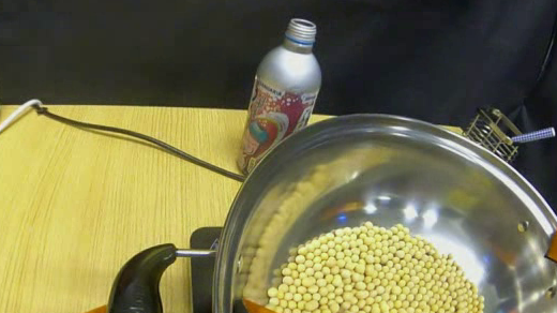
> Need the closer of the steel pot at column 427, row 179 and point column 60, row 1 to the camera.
steel pot at column 427, row 179
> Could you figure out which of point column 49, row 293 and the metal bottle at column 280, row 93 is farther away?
metal bottle at column 280, row 93
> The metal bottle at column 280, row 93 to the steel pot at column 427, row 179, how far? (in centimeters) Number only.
14.9
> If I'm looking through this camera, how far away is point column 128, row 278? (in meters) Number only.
0.119
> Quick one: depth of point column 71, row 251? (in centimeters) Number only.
24.4
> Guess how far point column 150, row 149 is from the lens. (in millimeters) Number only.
376
